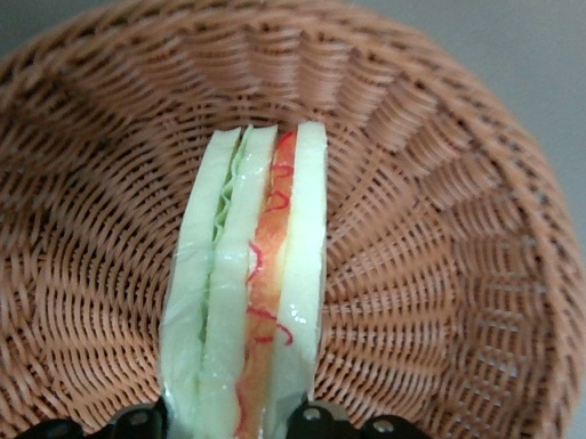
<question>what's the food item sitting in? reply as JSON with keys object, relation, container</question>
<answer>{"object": "sandwich", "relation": "in", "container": "wicker basket"}</answer>
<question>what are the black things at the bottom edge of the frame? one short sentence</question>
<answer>They look like the fingers of the gripper.</answer>
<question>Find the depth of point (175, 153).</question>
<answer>Approximately 8.3 in.</answer>
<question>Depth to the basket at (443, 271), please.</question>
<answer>Approximately 8.6 in.</answer>
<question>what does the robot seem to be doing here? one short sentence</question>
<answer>It seems to be picking a sandwich out of a basket or placing it in.</answer>
